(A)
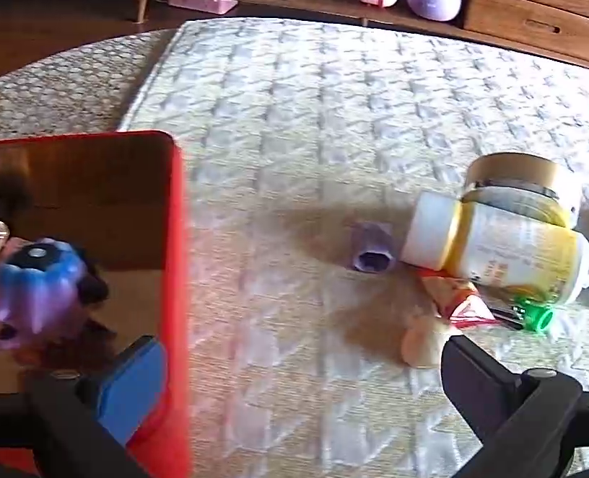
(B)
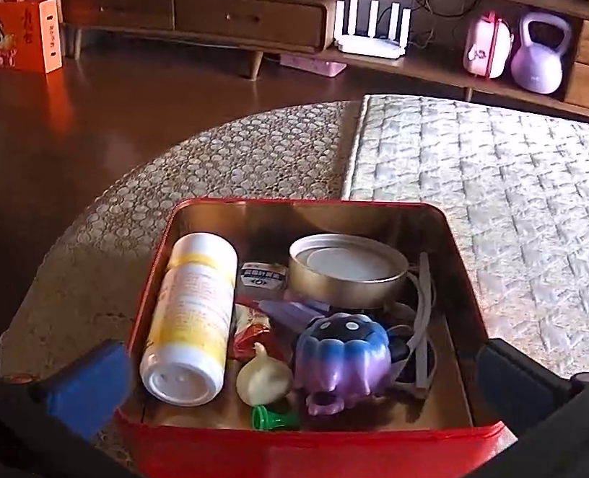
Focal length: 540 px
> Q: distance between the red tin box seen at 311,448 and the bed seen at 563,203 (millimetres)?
396 millimetres.
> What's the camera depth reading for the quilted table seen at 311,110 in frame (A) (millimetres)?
449 millimetres.
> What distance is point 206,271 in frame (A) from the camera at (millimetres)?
305 millimetres.
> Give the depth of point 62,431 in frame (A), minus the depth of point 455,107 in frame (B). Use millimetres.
-542 millimetres.
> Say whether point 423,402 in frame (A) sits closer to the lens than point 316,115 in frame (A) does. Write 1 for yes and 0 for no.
1
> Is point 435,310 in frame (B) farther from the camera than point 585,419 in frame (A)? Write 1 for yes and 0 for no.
1
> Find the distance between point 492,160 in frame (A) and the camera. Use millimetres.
299 millimetres.
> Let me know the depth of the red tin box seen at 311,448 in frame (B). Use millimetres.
223 millimetres.
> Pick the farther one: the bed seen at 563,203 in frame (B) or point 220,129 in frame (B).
Point 220,129 in frame (B).
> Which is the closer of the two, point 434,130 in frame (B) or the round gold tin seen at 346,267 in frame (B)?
The round gold tin seen at 346,267 in frame (B).
